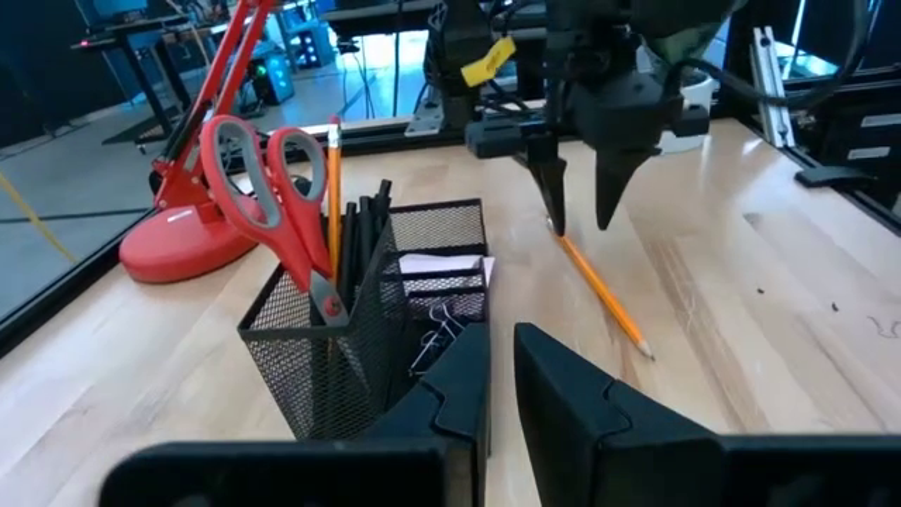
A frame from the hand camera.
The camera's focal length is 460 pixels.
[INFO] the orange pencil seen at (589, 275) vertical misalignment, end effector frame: down: 76 millimetres
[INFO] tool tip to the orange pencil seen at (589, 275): 257 millimetres
